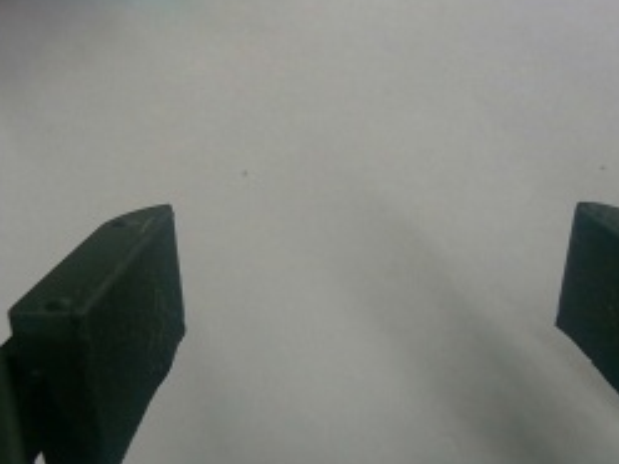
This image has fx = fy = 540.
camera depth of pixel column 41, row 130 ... 22.9 centimetres
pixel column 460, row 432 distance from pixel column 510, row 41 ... 12.7 centimetres
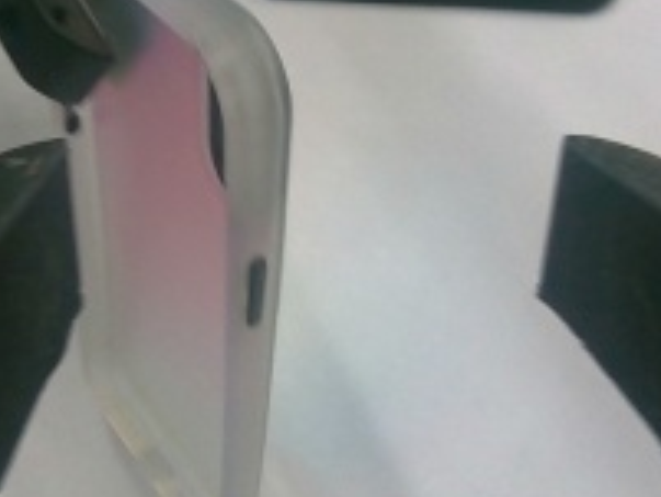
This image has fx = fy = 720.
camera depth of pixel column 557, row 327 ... 24.2 centimetres
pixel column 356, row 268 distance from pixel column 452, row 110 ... 8.0 centimetres
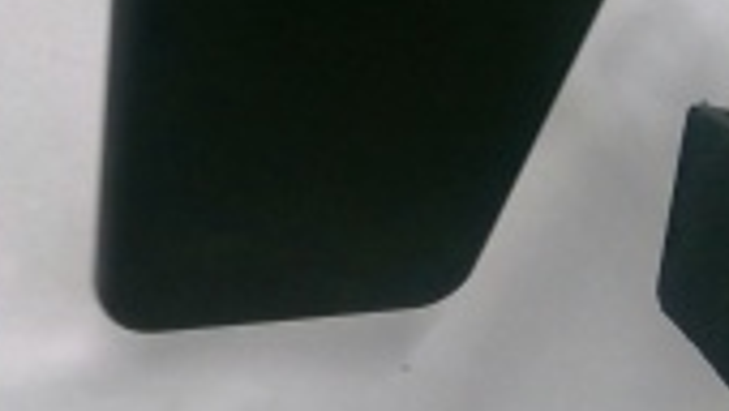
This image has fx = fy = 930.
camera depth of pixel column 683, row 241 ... 10.8 centimetres
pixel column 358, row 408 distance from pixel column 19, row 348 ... 8.2 centimetres
